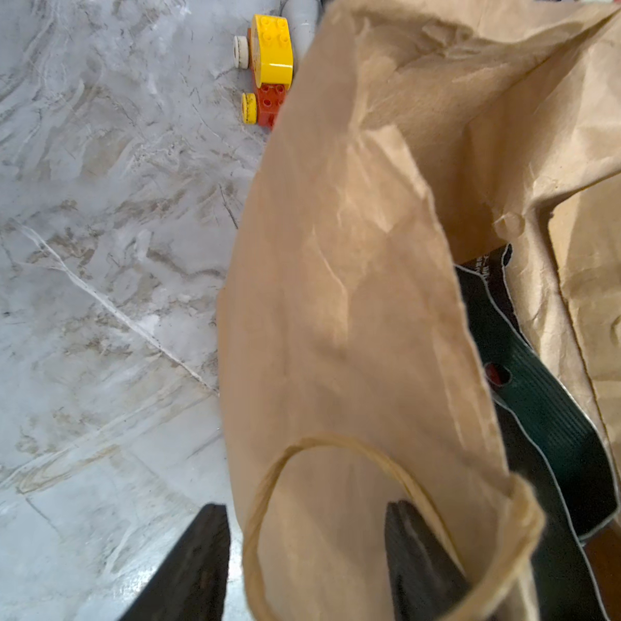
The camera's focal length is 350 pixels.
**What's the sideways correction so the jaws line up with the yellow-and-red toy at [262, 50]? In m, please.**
0.044 m to the left

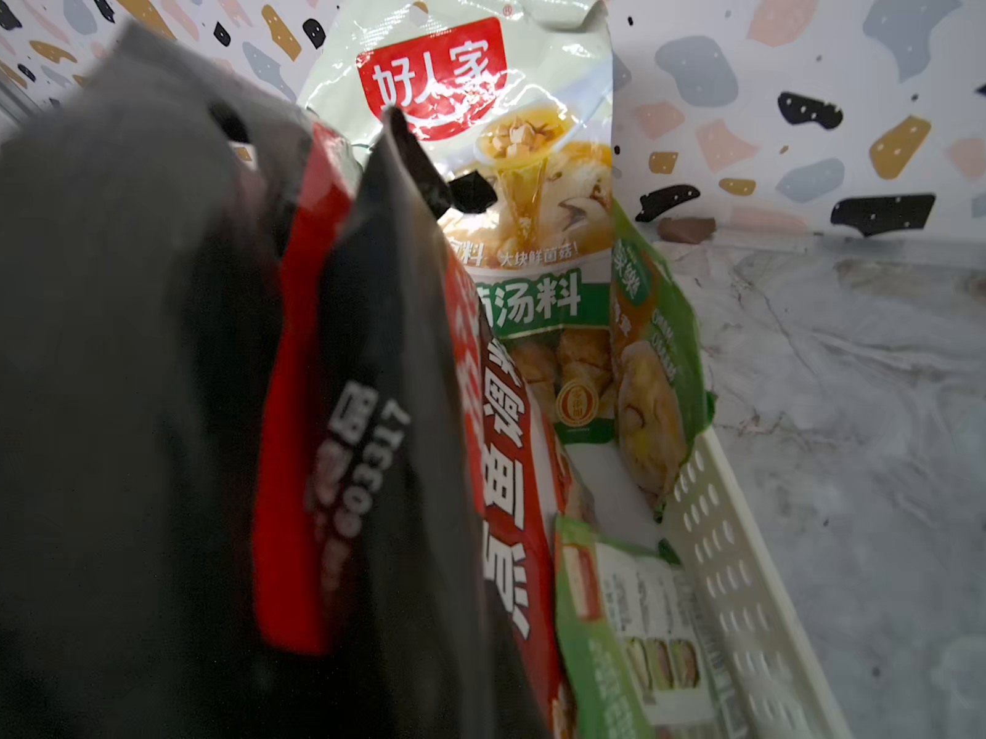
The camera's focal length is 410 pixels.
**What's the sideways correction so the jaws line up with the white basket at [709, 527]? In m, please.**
0.112 m to the right

